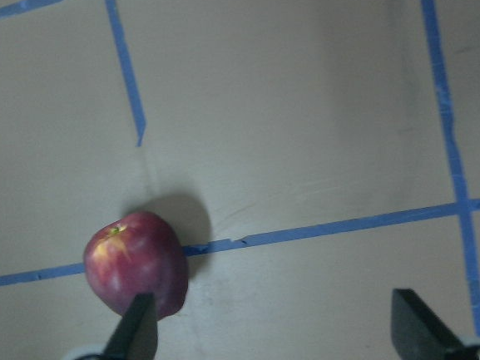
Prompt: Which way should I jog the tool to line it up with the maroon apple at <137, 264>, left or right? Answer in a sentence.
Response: To center on the maroon apple at <137, 264>, the arm must translate left.

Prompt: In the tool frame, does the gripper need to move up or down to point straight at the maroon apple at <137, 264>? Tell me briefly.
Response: Move down.

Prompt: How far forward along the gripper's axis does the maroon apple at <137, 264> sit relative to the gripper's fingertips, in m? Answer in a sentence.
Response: Ignoring sideways offset, the maroon apple at <137, 264> is ahead of the fingertips along the gripper's pointing direction by 0.124 metres.

